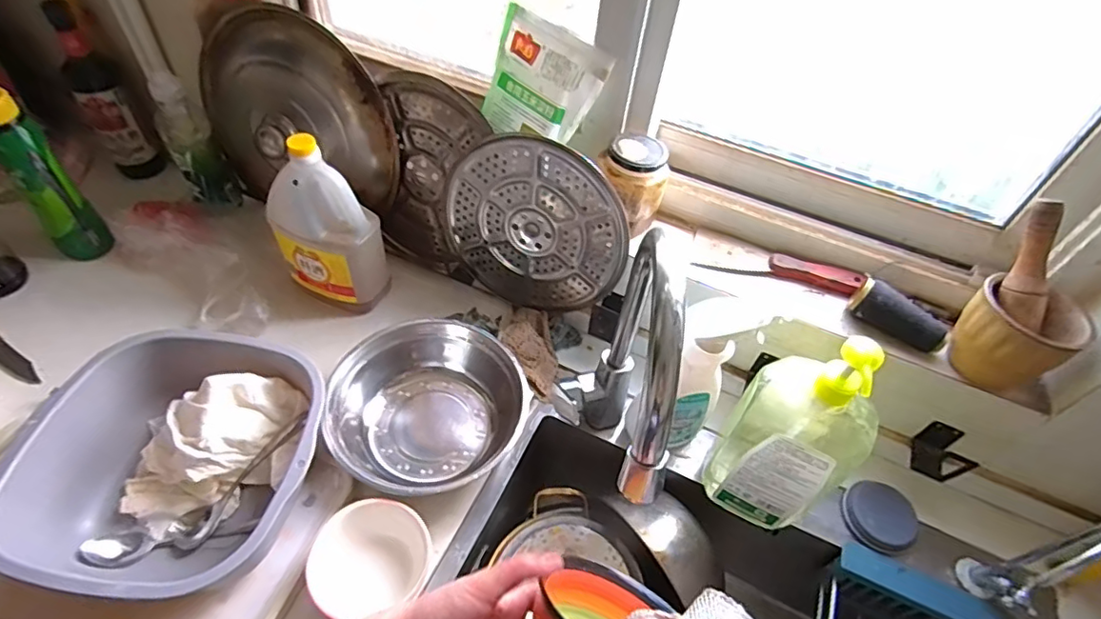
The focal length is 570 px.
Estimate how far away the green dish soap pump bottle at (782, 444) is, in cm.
58.4
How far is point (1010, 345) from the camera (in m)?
0.56
